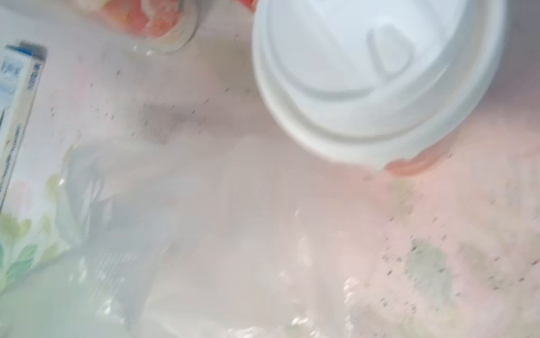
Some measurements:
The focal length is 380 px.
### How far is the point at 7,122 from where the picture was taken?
I'd say 47.3 centimeters.

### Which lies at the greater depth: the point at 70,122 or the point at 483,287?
My answer is the point at 70,122.

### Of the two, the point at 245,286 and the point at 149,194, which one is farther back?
The point at 149,194, it's more distant.

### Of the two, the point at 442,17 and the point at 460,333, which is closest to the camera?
The point at 442,17 is closer.

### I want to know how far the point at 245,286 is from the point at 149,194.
Close to 13.4 centimeters.

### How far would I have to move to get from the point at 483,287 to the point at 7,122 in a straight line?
My estimate is 51.1 centimeters.

